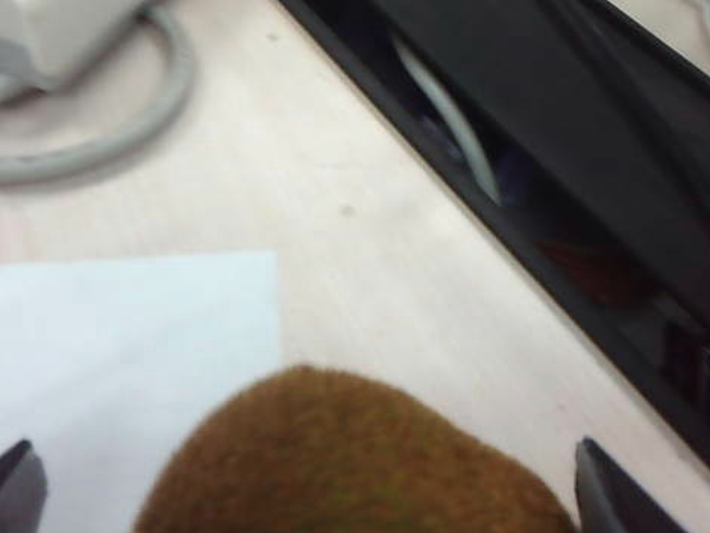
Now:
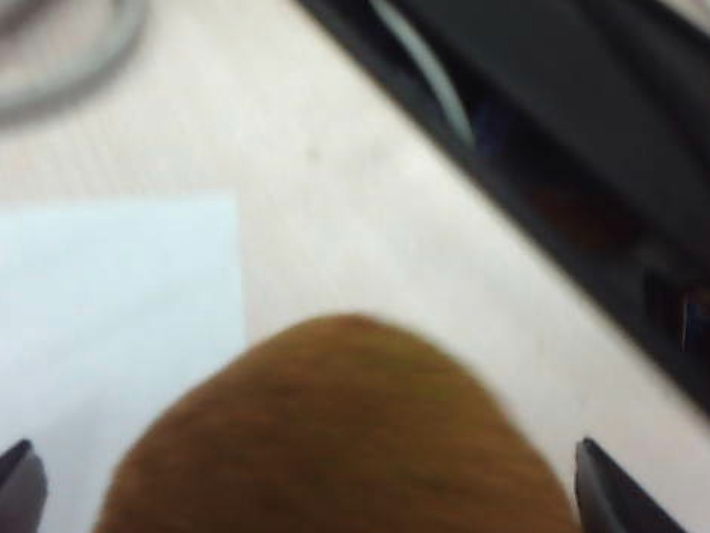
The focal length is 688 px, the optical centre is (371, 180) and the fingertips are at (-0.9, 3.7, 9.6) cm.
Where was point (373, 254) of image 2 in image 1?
[402, 309]
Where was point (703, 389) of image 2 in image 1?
out of view
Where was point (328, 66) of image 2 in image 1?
[361, 124]
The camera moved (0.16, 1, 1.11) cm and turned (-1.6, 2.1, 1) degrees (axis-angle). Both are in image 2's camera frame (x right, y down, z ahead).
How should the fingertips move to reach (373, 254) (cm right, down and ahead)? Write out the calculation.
Same point in image 1: (402, 309)
Lens distortion: small
With the camera's turn undone = (402, 309) rotated by (1.6, -2.1, -1) degrees = (379, 289)
Shift in y = 289 - 254 = 35 px
Pixels from centre = 289 - 180 = 109 px
Depth = (focal length * move down - pixels from centre * move ahead) / shift = (688 * 1 - 109 * 1.11) / 35 = (688 - 120.99) / 35 = 567.01 / 35 = 16.2 cm
Right of the camera = (x - centre x) * depth / focal length = (373 - 371) * 16.2 / 688 = 0.0 cm
Down from the camera = (y - centre y) * depth / focal length = (254 - 180) * 16.2 / 688 = 1.7 cm
From the fingertips = (right, down, depth) - fingertips = (0.0, 1.7, 16.2) - (-0.9, 3.7, 9.6) = (0.9, -2.0, 6.6) cm
Between the fingers? no
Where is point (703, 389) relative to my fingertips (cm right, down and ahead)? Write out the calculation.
Same point in image 1: out of view, so can't triangulate
Estimated depth ~ 14.6 cm
Right of the camera = (x - centre x) * depth / focal length = (703 - 371) * 14.6 / 688 = 7.0 cm
Down from the camera = (y - centre y) * depth / focal length = (389 - 180) * 14.6 / 688 = 4.4 cm
From the fingertips = (right, down, depth) - fingertips = (7.0, 4.4, 14.6) - (-0.9, 3.7, 9.6) = (7.9, 0.7, 5.0) cm
Between the fingers? no
